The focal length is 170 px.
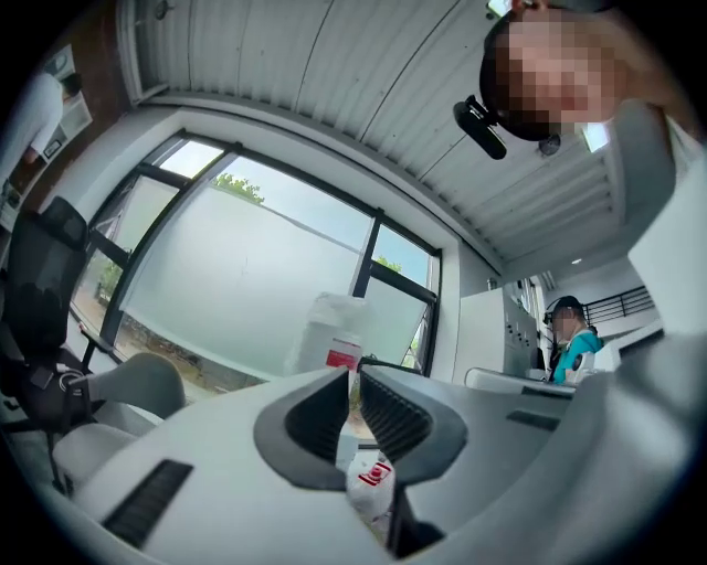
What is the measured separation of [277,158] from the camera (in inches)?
54.51

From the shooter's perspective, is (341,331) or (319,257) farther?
(319,257)

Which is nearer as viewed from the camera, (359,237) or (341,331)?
(341,331)

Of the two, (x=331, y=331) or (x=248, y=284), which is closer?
(x=331, y=331)

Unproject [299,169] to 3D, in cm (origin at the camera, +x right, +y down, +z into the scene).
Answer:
(-55.5, -115.7, 147.8)

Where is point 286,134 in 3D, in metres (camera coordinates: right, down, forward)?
(-0.621, -1.366, 1.174)

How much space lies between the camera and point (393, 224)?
5.817 ft

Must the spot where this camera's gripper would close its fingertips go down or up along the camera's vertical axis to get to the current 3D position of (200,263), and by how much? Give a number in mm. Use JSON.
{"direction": "up", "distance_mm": 190}

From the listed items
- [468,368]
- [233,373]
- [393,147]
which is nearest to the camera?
[233,373]

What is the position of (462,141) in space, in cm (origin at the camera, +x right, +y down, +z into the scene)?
(94.6, -122.9, 104.5)

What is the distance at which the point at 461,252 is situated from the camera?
1.701 metres

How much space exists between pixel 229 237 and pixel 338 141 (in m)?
1.244

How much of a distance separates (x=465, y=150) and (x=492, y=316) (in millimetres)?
1459

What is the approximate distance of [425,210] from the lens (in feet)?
5.296

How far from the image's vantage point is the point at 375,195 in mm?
1567

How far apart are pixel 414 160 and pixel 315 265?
1396mm

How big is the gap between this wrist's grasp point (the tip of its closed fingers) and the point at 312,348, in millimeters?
482

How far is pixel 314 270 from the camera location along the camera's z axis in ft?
4.293

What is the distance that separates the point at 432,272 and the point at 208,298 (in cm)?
218.0

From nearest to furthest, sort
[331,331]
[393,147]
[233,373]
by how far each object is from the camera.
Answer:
[331,331], [233,373], [393,147]

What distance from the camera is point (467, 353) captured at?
3.699 feet

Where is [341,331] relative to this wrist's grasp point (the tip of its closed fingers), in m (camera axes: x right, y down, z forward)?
(-0.050, 0.119, 0.449)

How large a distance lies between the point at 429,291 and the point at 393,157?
142.5cm

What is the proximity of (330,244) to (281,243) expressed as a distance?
16.54 inches

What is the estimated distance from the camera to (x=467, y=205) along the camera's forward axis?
5.243 feet

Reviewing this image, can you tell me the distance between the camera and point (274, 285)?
115.8 cm

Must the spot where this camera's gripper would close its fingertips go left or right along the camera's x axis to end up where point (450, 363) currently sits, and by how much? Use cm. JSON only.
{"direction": "right", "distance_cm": 81.1}
